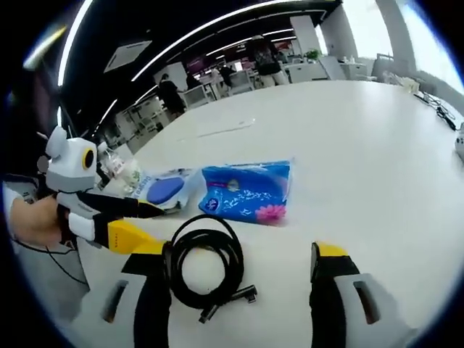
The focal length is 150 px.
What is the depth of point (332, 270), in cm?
6.3
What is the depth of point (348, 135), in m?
0.244
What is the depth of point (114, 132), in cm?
410.3
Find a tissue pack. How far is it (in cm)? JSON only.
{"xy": [246, 192], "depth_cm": 21.4}
